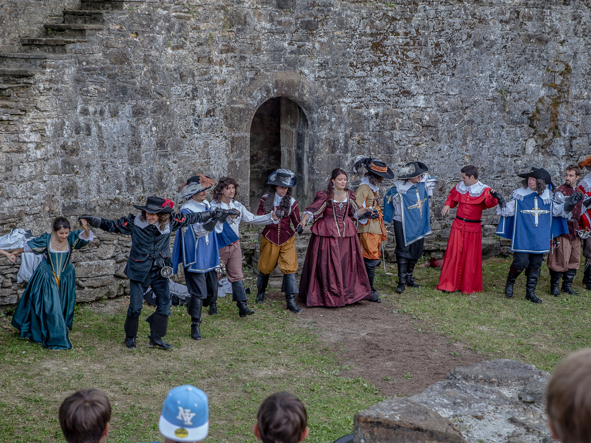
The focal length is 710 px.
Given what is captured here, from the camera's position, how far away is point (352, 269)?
8.65m

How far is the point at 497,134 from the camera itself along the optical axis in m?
10.6

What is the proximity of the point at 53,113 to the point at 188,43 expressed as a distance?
1.95 m

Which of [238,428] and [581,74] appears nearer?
[238,428]

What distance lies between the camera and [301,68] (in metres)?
9.65

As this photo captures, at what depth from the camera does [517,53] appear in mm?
10433

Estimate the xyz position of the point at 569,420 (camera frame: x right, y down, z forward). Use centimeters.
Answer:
(71, 52, 181)

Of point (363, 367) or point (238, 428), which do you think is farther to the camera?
point (363, 367)

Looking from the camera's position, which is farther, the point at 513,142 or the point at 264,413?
the point at 513,142

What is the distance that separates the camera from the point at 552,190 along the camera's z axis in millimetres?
8950

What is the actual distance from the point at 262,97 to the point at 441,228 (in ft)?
11.4

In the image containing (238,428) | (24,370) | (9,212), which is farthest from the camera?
(9,212)

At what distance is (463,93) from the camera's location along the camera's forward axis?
10.4 m

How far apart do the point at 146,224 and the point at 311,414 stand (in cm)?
266

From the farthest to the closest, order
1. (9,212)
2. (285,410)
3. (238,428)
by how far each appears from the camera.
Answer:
(9,212) → (238,428) → (285,410)

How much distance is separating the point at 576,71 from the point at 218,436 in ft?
27.2

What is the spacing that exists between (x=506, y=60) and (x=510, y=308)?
403 cm

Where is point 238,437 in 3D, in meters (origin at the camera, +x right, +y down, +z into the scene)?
(-0.40, 1.53, 5.05)

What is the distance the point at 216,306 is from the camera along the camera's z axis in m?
8.40

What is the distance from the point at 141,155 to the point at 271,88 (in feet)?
6.48

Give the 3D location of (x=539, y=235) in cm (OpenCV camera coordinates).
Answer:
(299, 18, 858)

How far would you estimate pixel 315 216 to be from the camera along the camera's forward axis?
8388 millimetres

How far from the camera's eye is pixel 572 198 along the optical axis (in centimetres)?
864
